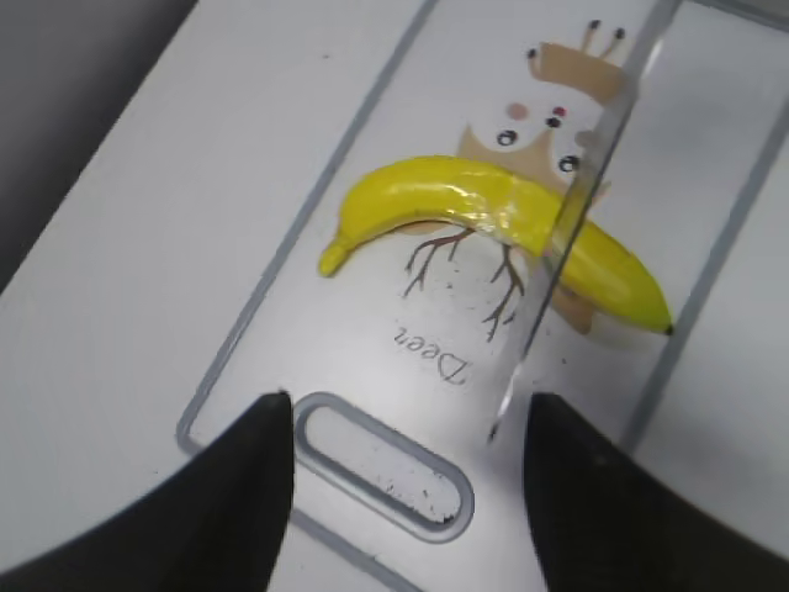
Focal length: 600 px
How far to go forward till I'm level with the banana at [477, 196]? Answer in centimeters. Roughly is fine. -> 21 cm
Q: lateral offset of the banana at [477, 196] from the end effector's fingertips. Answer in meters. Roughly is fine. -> Right 0.04 m
